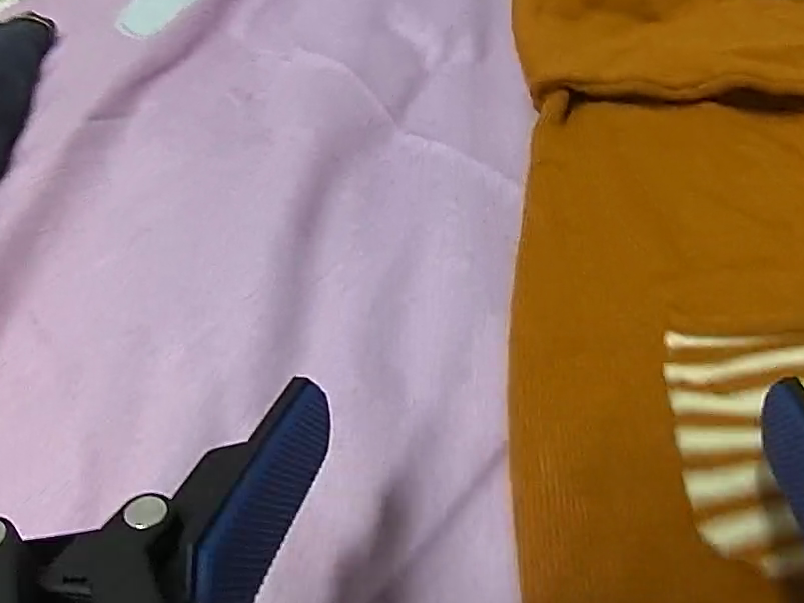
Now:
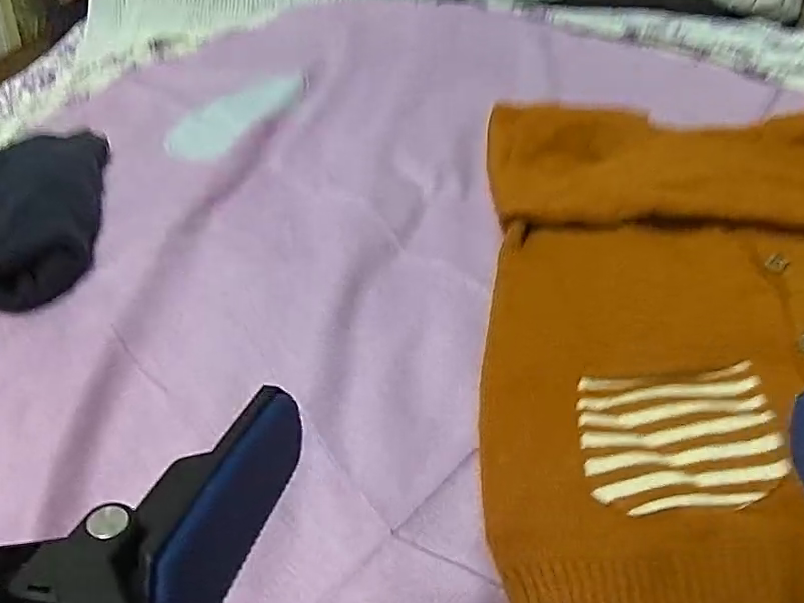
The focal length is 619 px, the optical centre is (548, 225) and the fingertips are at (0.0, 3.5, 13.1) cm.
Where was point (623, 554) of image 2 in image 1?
out of view
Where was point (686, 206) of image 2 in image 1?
[786, 82]
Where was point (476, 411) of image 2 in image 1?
[503, 381]
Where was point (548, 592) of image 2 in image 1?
out of view
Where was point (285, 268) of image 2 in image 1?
[231, 160]
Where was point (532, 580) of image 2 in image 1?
out of view
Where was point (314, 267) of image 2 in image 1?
[270, 157]
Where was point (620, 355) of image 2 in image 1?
[723, 293]
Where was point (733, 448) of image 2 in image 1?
out of view
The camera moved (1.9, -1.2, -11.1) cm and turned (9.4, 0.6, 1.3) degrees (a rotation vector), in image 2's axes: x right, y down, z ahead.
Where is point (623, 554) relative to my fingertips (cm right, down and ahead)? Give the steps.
Same point in image 1: out of view, so can't triangulate
Depth ≈ 20.5 cm
Right of the camera ≈ 2.8 cm
Down from the camera ≈ 12.2 cm
Offset = (right, down, depth) − fingertips = (2.8, 12.2, 20.5) − (0.0, 3.5, 13.1) = (2.8, 8.7, 7.4) cm
Would closing now pinch that exact spot? no
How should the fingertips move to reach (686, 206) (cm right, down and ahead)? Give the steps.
Same point in image 1: (786, 82)
Lens distortion: too large to triangulate
Depth ≈ 38.1 cm
Right of the camera = (x − centre x) × depth / focal length = (686 − 548) × 38.1 / 619 = 8.5 cm
Down from the camera = (y − centre y) × depth / focal length = (206 − 225) × 38.1 / 619 = -1.2 cm
Offset = (right, down, depth) − fingertips = (8.5, -1.2, 38.1) − (0.0, 3.5, 13.1) = (8.5, -4.7, 25.0) cm
Would closing now pinch that exact spot? no
